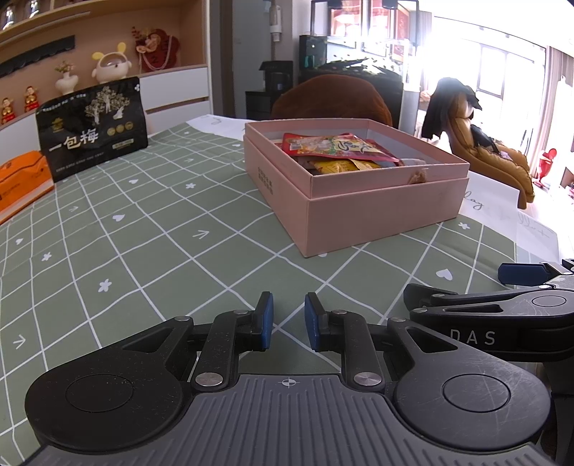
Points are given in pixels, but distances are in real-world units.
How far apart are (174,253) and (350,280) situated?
0.486 ft

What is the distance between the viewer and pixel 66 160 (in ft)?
1.271

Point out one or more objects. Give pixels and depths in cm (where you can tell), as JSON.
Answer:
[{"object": "red packet", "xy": [333, 144], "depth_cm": 28.9}, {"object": "pink open box", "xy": [377, 212], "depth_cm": 21.7}, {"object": "green checked tablecloth", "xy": [143, 229], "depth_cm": 24.8}, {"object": "orange box", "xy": [21, 182]}, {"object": "black snack bag", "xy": [93, 129], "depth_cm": 41.0}]

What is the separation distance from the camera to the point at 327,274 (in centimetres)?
20.2

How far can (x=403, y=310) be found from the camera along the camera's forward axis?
0.561 ft

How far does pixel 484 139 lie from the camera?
1515 millimetres

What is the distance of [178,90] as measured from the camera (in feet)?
3.943

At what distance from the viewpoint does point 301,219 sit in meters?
0.205

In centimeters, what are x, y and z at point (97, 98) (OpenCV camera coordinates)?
(-38.7, -28.0, 38.9)

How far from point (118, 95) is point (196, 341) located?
1.874 feet

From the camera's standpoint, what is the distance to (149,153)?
1.494 feet

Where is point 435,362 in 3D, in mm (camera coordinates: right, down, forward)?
(41, 35, 61)

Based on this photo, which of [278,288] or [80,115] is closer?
[278,288]

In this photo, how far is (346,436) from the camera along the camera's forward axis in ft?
0.136

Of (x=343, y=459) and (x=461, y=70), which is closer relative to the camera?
(x=343, y=459)

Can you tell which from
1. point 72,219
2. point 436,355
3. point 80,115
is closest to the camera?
point 436,355

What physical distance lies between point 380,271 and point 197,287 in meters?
0.141

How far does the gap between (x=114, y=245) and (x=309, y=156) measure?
222 millimetres
